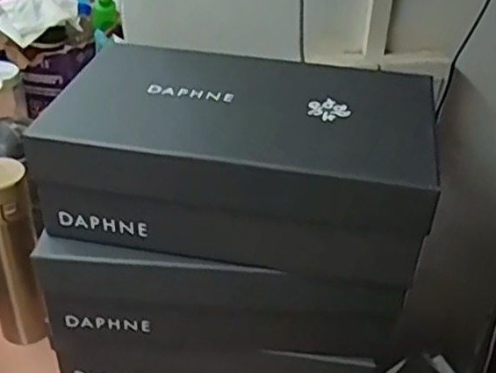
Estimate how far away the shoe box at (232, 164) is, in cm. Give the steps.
Edges: (24, 141), (437, 183)
Physical span ≈ 34.4 cm
Span in the image = √((437 - 24)² + (183 - 141)²) = 415 px
Focal length ≈ 660 px
Distance from the camera = focal length · physical span / span in the image = 660 · 34.4 / 415 = 54.7 cm
